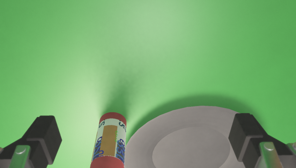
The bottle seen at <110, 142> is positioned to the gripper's left.
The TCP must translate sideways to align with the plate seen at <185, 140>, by 6.9 cm to the right.
